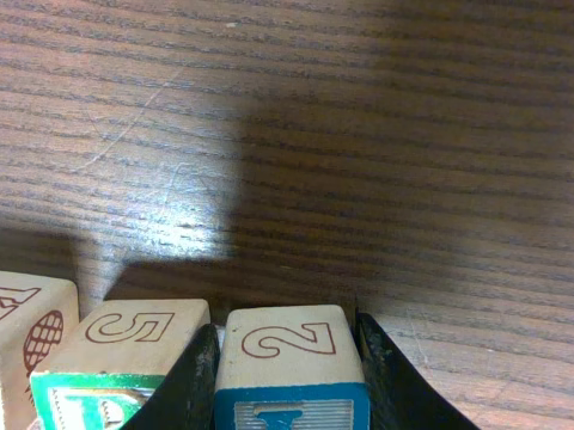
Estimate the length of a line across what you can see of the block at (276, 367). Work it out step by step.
Actual span ≈ 2.8 cm
Edge pixels: (219, 367), (360, 367)
Span in the image = 360 − 219 = 141 px
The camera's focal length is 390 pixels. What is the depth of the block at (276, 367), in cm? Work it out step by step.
Depth = focal length × actual span ÷ span in the image = 390 × 2.8 ÷ 141 = 7.7 cm
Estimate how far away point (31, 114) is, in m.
0.09
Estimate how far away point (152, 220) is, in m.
0.10
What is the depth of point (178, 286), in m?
0.10
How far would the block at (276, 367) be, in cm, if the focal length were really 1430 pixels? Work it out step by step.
Depth = focal length × actual span ÷ span in the image = 1430 × 2.8 ÷ 141 = 28.4 cm
